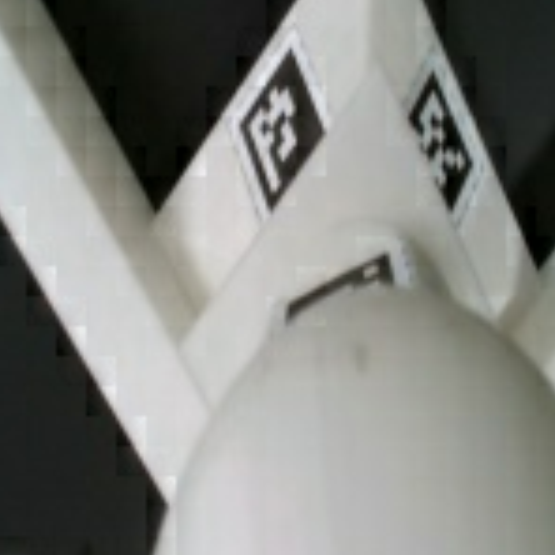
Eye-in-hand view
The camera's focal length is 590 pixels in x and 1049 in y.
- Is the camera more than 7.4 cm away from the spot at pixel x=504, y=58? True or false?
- True.
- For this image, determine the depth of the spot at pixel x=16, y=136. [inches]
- Relative to the camera, the spot at pixel x=16, y=136 sits at a depth of 6.3 in.
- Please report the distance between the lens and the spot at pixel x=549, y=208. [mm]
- From the lens, the spot at pixel x=549, y=208 is about 183 mm away.
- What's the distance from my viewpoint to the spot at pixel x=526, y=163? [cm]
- Along the camera's viewing axis, the spot at pixel x=526, y=163 is 18.1 cm out.
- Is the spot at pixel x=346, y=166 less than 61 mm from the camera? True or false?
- False.
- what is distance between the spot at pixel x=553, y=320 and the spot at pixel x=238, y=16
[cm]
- A string stretched from the spot at pixel x=553, y=320 to the spot at pixel x=238, y=16 would measure 10.6 cm.
